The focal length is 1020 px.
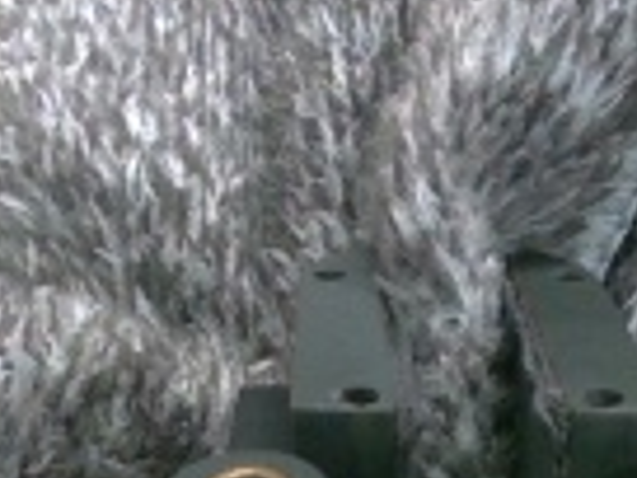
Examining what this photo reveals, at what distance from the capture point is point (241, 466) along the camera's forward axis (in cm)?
7.8

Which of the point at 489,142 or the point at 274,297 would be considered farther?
the point at 274,297

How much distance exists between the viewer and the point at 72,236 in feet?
0.472

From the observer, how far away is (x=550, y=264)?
0.353 feet

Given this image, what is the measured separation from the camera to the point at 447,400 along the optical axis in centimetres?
9.6

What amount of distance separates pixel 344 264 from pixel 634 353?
0.108ft

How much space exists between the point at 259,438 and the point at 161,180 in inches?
2.51

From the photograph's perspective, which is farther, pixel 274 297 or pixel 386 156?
pixel 274 297

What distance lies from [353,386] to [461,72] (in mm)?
37

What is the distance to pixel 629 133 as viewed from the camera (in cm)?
11.0

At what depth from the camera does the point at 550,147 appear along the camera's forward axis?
10.7 cm

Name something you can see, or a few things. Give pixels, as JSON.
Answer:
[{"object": "grey cloth", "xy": [391, 91]}]

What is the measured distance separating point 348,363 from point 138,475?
0.047 m

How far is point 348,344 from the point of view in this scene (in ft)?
0.303

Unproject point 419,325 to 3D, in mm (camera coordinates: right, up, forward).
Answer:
(10, -9, 99)

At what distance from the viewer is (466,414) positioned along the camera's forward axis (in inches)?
3.76

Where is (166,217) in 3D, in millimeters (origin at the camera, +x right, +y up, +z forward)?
(-21, 3, 142)
